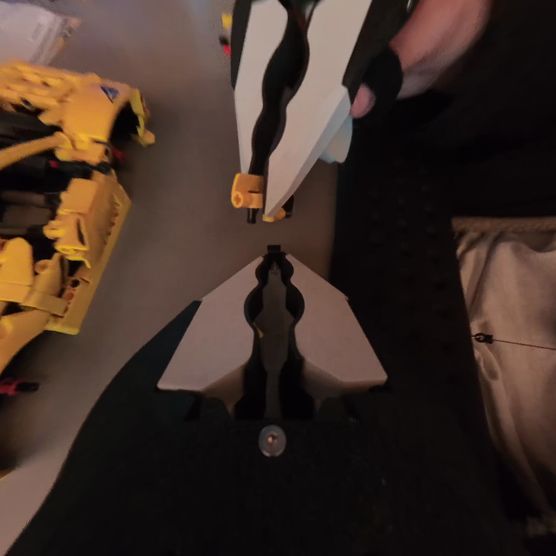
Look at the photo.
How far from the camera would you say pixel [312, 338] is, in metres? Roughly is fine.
0.08
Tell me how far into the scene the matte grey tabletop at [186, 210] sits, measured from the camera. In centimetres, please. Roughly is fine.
19
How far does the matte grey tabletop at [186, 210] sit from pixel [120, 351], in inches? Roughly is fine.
4
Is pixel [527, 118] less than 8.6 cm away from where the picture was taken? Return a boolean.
false
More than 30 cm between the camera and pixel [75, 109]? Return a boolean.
false
